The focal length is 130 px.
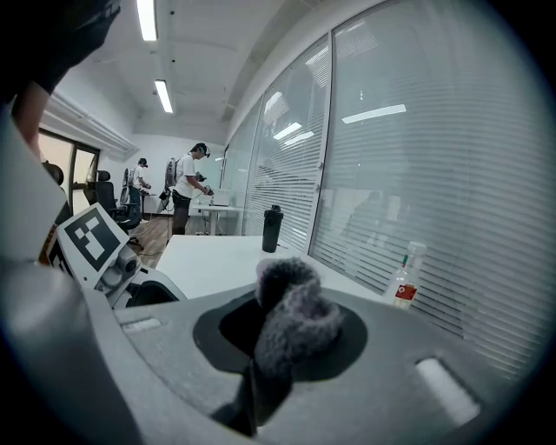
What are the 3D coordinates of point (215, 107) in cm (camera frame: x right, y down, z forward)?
(-181.6, -318.0, 281.1)

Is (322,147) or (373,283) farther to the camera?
(322,147)

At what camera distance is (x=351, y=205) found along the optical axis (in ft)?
1.552

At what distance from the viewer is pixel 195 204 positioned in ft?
5.996

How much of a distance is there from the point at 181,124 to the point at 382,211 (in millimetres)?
5067

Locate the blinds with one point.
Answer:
[408,173]

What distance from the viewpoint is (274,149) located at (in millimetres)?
998

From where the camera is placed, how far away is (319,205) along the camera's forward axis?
1.974ft

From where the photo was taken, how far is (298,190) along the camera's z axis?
0.735 meters

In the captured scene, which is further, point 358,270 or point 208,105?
point 208,105

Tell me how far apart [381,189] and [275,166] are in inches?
30.37

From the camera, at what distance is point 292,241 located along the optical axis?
2.484 ft

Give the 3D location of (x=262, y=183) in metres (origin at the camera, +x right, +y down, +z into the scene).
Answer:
(-0.156, -0.324, 1.149)

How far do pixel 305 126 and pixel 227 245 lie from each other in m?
0.805

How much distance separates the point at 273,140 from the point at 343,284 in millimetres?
1140

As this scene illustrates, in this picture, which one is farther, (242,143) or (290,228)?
(242,143)

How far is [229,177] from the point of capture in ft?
8.400

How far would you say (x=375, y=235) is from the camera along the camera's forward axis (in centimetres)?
38.9
